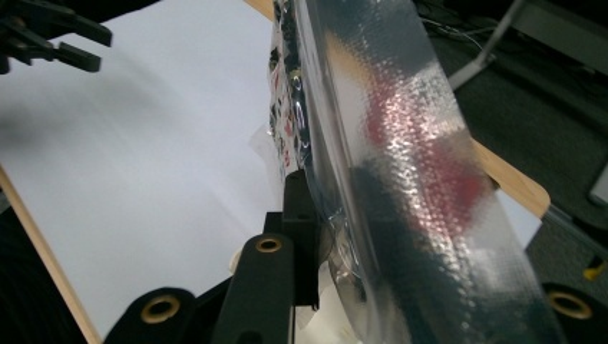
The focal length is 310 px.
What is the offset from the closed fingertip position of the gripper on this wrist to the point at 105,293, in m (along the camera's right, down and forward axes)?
(-0.230, 0.126, 0.233)

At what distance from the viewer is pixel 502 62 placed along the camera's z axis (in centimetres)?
173.3

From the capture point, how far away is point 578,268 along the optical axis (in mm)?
1157

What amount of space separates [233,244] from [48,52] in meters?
0.30

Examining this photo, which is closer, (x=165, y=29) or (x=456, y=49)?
(x=165, y=29)

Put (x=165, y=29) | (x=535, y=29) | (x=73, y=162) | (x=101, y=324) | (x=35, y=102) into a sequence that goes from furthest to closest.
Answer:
(x=535, y=29)
(x=165, y=29)
(x=35, y=102)
(x=73, y=162)
(x=101, y=324)

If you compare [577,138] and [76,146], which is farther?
[577,138]

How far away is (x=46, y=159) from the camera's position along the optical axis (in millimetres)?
427

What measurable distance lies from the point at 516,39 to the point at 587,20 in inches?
23.25

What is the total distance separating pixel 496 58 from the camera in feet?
5.72

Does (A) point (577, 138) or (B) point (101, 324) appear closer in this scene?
(B) point (101, 324)

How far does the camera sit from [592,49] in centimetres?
132.8

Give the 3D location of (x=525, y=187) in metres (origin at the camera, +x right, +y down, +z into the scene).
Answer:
(0.354, 0.022, 0.491)

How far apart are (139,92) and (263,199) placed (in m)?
0.28

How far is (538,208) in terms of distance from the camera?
18.55 inches

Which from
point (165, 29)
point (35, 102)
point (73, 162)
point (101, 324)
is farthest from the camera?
point (165, 29)

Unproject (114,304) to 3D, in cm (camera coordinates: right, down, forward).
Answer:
(-20.8, 14.5, 34.0)

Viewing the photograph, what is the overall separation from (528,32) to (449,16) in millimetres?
617

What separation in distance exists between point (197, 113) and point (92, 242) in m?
0.23

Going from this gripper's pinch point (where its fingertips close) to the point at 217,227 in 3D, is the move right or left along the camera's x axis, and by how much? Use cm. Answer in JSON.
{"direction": "left", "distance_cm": 11.8}

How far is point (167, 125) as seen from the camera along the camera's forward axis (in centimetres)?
47.4

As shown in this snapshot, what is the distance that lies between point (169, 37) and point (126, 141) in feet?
0.80

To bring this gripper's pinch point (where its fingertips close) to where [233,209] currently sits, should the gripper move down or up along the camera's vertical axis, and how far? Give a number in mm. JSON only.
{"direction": "down", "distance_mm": 40}

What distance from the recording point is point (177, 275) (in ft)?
1.19

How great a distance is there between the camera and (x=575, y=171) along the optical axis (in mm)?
1369

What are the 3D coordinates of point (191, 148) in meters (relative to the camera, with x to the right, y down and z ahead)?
(-0.163, -0.036, 0.456)

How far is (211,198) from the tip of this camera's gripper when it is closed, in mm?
331
